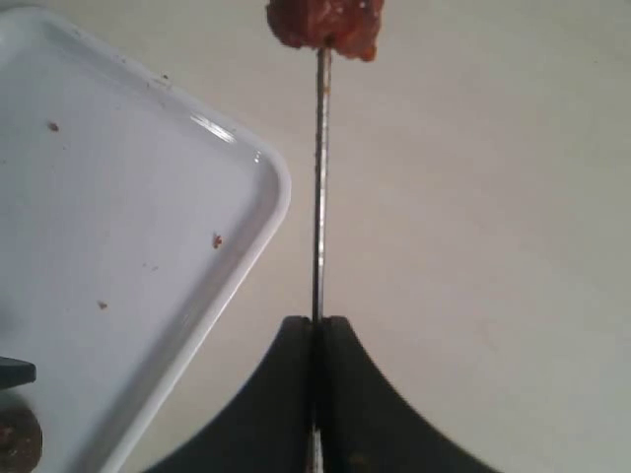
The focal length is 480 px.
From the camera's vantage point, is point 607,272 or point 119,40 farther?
point 119,40

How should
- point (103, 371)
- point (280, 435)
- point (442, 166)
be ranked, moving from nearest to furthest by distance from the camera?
1. point (280, 435)
2. point (103, 371)
3. point (442, 166)

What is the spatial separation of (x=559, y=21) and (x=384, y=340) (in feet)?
0.643

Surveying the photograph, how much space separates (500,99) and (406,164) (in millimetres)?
61

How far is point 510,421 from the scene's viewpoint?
0.721 ft

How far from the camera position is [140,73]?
257 mm

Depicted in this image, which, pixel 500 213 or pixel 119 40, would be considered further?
pixel 119 40

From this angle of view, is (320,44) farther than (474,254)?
No

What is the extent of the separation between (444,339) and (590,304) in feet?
0.233

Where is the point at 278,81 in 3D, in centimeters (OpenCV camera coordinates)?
(-1.9, -7.3, 26.0)

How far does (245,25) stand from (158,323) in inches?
6.46

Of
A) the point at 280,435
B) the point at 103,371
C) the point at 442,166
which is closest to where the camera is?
the point at 280,435

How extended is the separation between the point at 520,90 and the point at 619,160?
60 millimetres

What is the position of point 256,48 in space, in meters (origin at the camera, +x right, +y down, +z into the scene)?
(-0.031, -0.092, 0.265)

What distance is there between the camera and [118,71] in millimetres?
260

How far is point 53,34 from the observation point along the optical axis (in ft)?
0.870

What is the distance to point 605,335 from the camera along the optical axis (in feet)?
0.748

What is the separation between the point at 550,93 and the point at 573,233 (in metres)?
0.075

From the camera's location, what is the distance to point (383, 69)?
0.261m

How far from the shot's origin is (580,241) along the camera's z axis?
0.238 m

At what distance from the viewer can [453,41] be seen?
0.866 ft

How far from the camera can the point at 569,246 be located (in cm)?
23.8

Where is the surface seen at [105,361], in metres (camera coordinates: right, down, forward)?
(-0.097, 0.067, 0.228)
